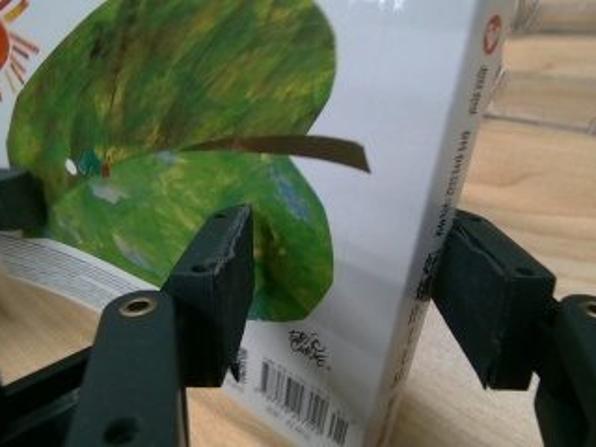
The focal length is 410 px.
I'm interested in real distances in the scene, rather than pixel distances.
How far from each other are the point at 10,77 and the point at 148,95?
0.06 metres

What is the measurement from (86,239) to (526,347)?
140 millimetres

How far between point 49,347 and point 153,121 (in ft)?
0.47

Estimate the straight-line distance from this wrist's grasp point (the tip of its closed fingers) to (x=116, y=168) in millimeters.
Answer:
71

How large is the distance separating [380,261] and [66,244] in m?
0.13

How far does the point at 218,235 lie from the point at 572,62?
0.25 m

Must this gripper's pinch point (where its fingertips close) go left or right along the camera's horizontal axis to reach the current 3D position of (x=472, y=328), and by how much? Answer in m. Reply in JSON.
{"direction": "right", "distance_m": 0.023}

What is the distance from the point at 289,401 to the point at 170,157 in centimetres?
7.2

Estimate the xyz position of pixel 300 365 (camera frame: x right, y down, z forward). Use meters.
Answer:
(0.001, 0.036, 0.102)

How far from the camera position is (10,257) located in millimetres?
180

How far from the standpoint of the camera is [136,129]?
0.11 meters

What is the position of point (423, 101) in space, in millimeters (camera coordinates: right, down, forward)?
(22, -21, 70)

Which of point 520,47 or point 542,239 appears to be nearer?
point 542,239

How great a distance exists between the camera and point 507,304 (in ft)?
0.23

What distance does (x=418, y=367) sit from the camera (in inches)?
5.41

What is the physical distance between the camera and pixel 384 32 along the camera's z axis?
0.231 feet

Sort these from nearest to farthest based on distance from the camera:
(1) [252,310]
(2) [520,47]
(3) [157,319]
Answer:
(3) [157,319], (1) [252,310], (2) [520,47]

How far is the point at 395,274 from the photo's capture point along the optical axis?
0.08 meters

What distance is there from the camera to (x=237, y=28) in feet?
0.28

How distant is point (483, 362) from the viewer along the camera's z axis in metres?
0.08

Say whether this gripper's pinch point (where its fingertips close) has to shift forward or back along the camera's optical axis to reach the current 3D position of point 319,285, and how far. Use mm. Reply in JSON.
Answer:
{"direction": "back", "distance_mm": 20}

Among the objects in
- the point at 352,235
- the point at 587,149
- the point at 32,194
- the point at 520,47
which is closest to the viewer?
the point at 352,235

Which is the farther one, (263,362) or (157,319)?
(263,362)

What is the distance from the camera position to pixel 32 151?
142 mm

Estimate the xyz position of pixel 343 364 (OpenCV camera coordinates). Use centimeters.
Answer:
(1.1, 3.3, 9.5)

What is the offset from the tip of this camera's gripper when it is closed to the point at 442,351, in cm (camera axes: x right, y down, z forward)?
(3.8, 3.6, 2.7)

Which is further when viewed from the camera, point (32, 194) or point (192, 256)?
point (32, 194)
